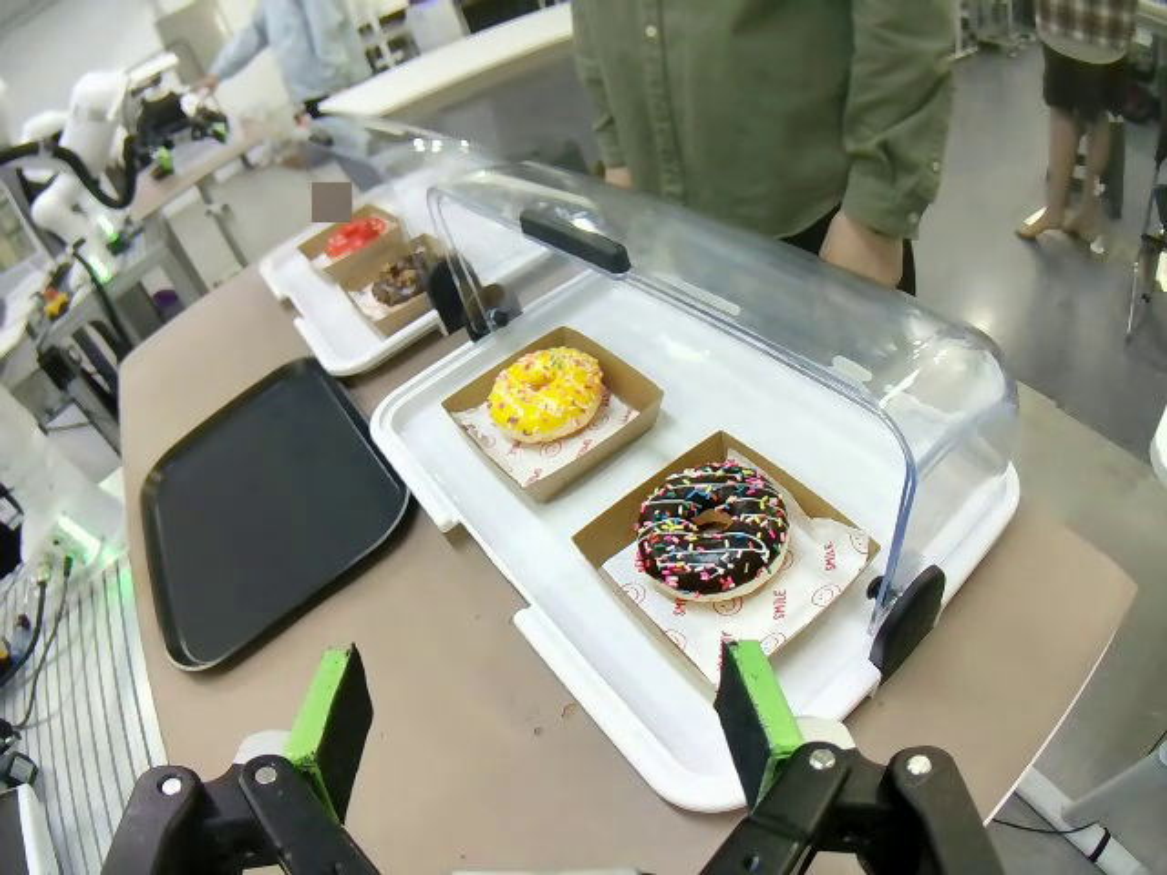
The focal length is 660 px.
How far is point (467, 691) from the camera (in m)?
0.393
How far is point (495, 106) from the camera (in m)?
1.415
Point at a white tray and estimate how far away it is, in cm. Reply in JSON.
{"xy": [633, 688], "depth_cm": 36.4}
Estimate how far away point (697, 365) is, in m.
0.535
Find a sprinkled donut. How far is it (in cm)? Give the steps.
Location: (695, 560)
Edges: (637, 532), (787, 525)
Span in the image = √((787 - 637)² + (532 - 525)²) = 150 px
Real span ≈ 8.9 cm
Depth = focal length · real span / span in the image = 660 · 8.9 / 150 = 39.2 cm
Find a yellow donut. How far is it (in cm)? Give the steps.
Location: (549, 392)
Edges: (489, 409), (601, 382)
Span in the image = √((601 - 489)² + (409 - 382)²) = 115 px
Real span ≈ 9.2 cm
Depth = focal length · real span / span in the image = 660 · 9.2 / 115 = 52.8 cm
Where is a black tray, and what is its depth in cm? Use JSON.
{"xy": [278, 493], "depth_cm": 56.9}
